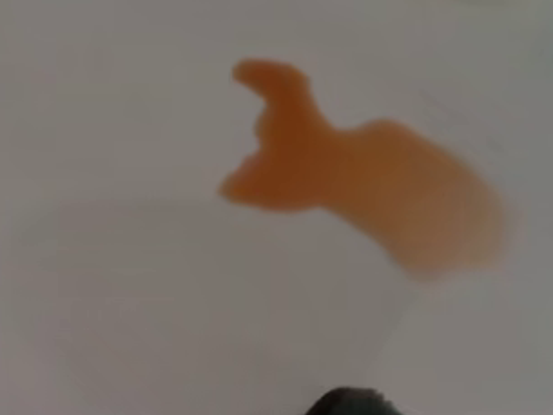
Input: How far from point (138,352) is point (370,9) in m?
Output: 0.148 m
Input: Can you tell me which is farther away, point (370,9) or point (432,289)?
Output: point (370,9)
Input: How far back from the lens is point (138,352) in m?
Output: 0.247 m
